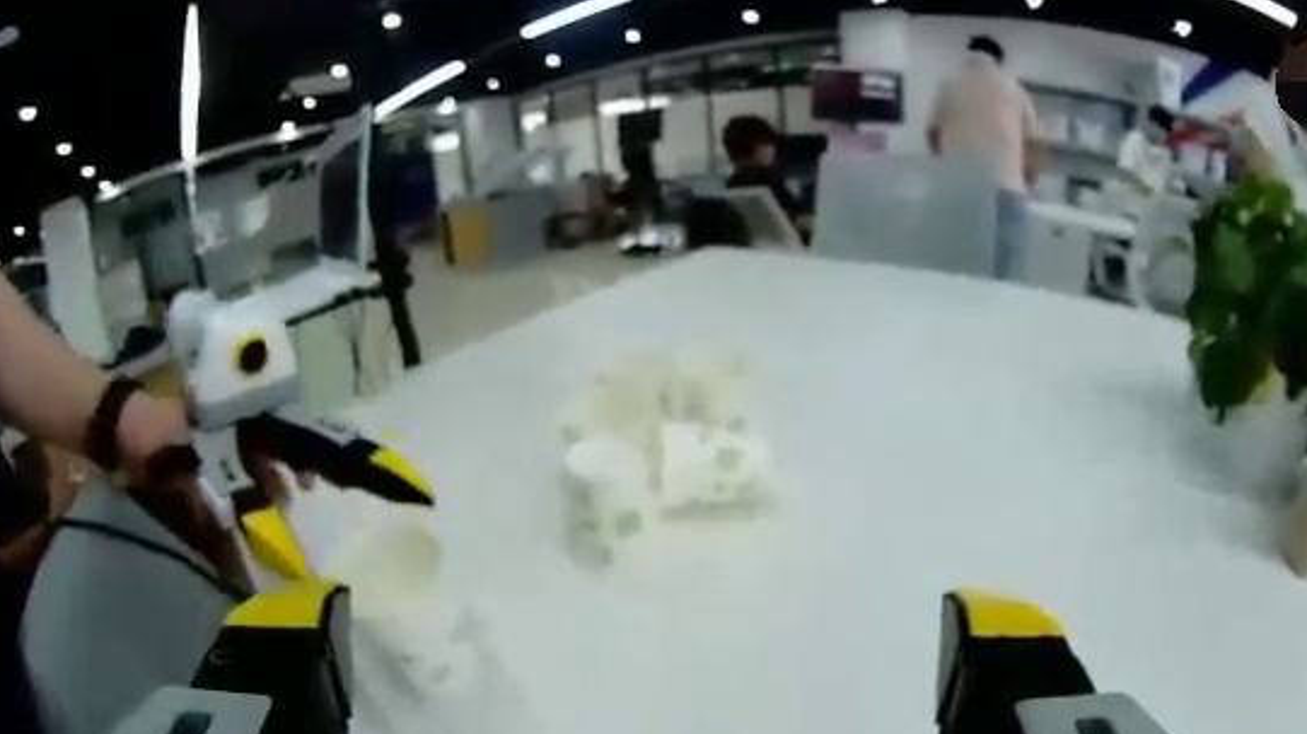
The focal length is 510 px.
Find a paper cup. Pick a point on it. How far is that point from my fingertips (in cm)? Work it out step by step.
Where the fingertips would meet: at (682, 579), depth ≈ 12.8 cm
Paper cup: at (610, 505), depth ≈ 30.6 cm
Ahead = object depth - fingertip depth = 30.6 - 12.8 = 17.8 cm
Right of the fingertips ≈ -2.9 cm
Down from the fingertips ≈ 2.7 cm
Distance = sqrt(ahead^2 + right^2 + down^2) = sqrt(17.8^2 + (-2.9)^2 + 2.7^2) = 18.2 cm
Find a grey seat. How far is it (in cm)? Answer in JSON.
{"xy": [916, 211], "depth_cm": 100.2}
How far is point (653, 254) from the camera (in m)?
5.047
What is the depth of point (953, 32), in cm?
345.2
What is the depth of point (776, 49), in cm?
474.4
